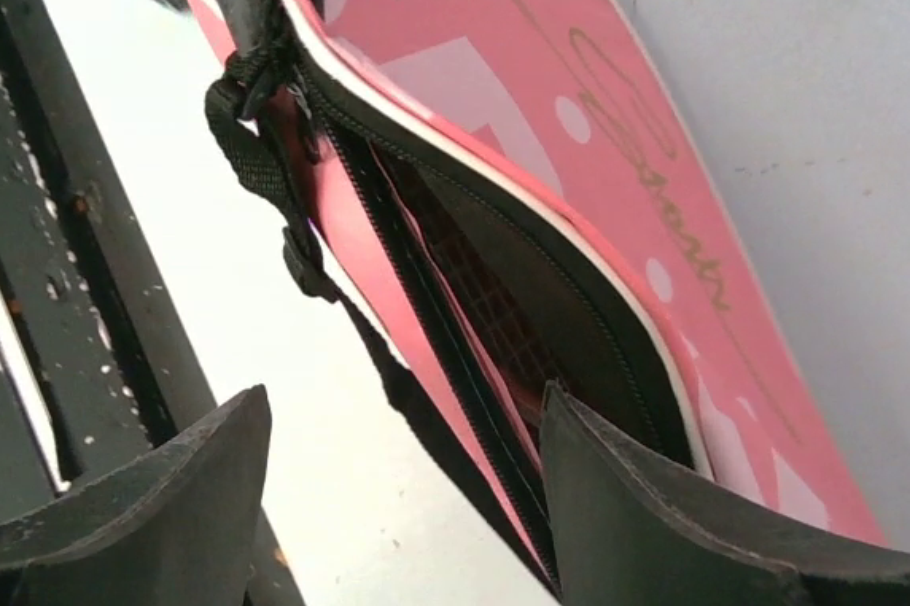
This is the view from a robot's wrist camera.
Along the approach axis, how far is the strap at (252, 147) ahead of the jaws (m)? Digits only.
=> 0.058
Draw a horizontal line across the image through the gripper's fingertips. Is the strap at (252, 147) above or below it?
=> above
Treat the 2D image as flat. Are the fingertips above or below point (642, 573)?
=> above
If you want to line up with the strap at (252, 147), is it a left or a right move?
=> left
